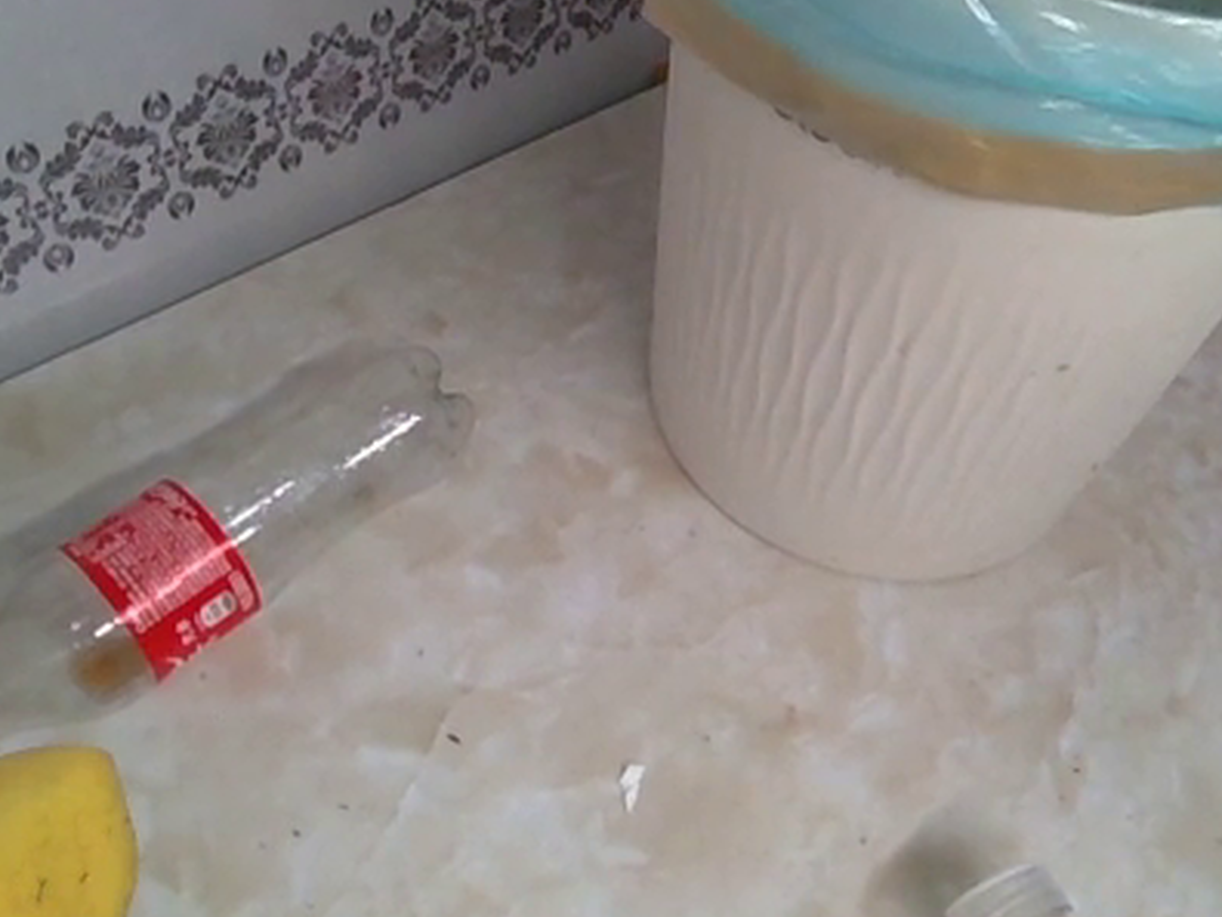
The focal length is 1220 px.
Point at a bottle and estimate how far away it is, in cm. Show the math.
Pixel: (106, 609)
Edges: (118, 508), (205, 642)
Apparent size = √((205 − 118)² + (642 − 508)²) = 160 px
True size ≈ 5.8 cm
Depth = focal length × true size ÷ apparent size = 1220 × 5.8 ÷ 160 = 44.2 cm
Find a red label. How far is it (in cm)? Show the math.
Pixel: (162, 557)
Edges: (121, 509), (213, 640)
Apparent size = √((213 − 121)² + (640 − 509)²) = 160 px
True size ≈ 5.8 cm
Depth = focal length × true size ÷ apparent size = 1220 × 5.8 ÷ 160 = 44.2 cm
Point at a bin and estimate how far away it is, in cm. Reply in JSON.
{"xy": [970, 196], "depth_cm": 36.2}
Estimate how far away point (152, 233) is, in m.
0.57
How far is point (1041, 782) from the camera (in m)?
0.48
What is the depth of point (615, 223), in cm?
66.6
